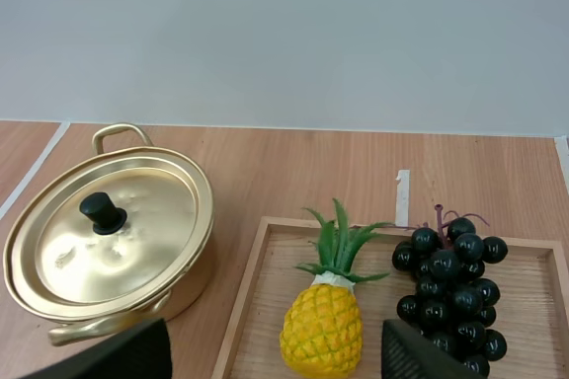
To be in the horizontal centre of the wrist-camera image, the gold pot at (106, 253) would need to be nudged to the right.
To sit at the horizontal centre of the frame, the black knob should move right.
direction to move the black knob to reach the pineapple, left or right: right
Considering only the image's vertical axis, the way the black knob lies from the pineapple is up.
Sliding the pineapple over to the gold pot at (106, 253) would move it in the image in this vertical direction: up.
